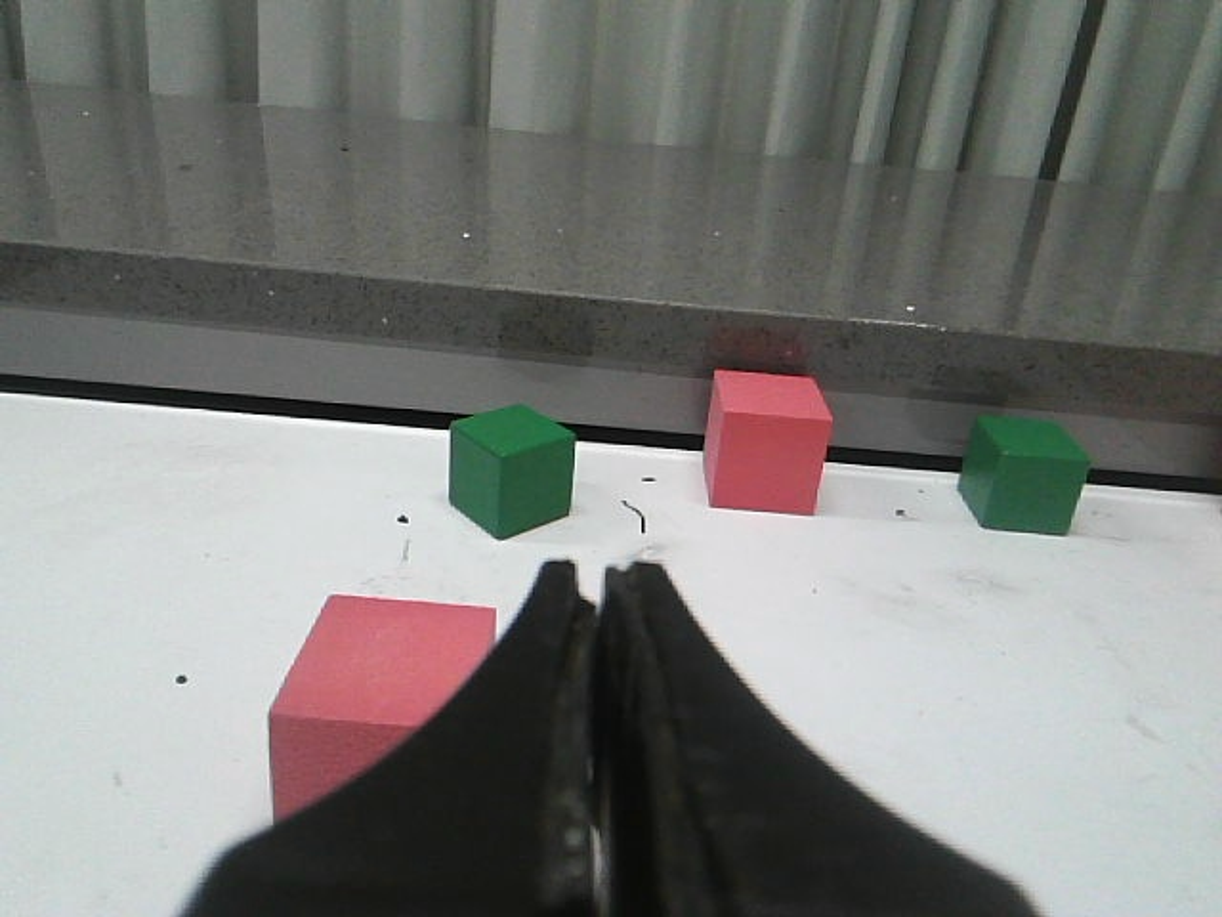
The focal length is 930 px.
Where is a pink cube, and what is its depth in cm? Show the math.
Position in the image: (768, 442)
Edges: (762, 511), (773, 374)
Span in pixels = √((773 - 762)² + (511 - 374)²) = 137 px
Physical span ≈ 8.1 cm
Distance = focal length × physical span / span in pixels = 930 × 8.1 / 137 = 55.0 cm
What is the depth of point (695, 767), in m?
0.070
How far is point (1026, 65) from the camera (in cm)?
110.4
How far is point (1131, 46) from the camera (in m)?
1.097
